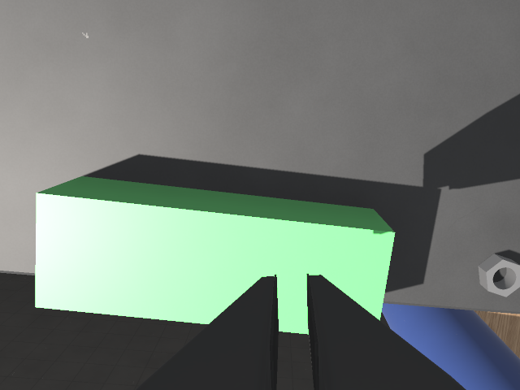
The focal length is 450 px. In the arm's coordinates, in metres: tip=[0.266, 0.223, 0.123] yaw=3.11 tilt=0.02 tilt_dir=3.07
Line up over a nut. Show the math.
Nut: pixel (509, 280)
Spot straight below the gripper: (288, 244)
Offset right in the image: about 0.103 m
Offset up in the image: about -0.032 m
Image right, in the arm's axes = (cos(yaw), sin(yaw)) = (cos(3.11), sin(3.11)) = (-1.000, 0.032)
Image up, in the arm's axes = (-sin(yaw), cos(yaw)) = (-0.032, -1.000)
Move = offset right * image right + offset up * image up = 0.103 * (-1.000, 0.032) + (-0.032) * (-0.032, -1.000) = (-0.102, 0.035) m
Target = tip + move = (0.266, 0.223) + (-0.102, 0.035) = (0.164, 0.258) m
Length of the move = sqrt((-0.102)^2 + 0.035^2) = 0.108 m
Lined up to begin with (within 0.02 m)? 0.108 >= 0.02, so no
